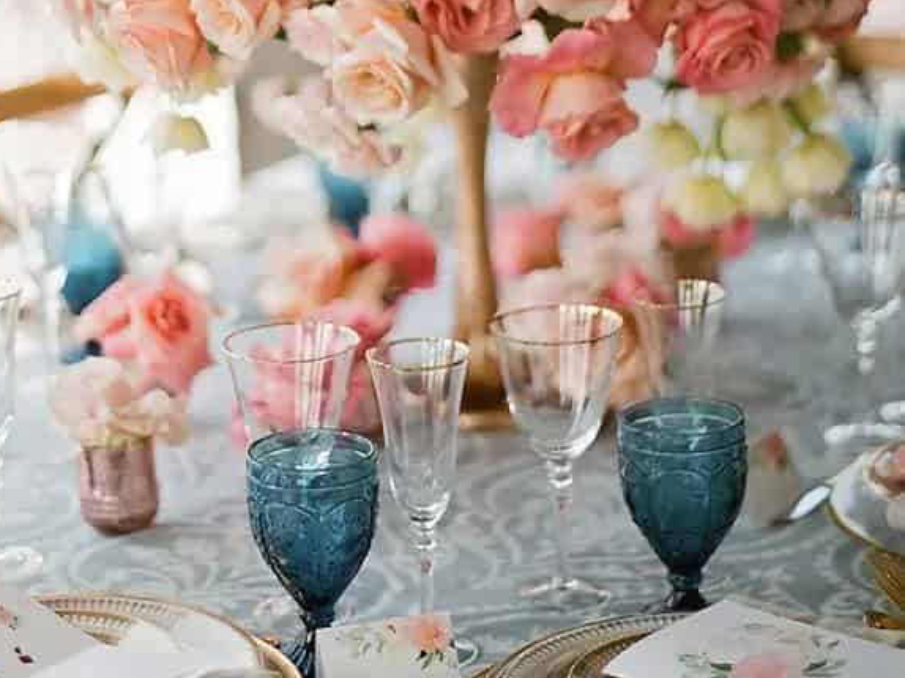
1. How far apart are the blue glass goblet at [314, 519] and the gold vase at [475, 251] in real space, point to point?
56.0 centimetres
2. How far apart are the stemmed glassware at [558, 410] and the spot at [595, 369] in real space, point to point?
3.6 centimetres
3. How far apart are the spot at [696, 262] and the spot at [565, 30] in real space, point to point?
42.1 centimetres
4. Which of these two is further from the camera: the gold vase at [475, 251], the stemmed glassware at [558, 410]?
the gold vase
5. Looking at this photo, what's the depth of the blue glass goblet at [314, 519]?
184.8 centimetres
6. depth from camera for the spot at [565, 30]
216.7 centimetres
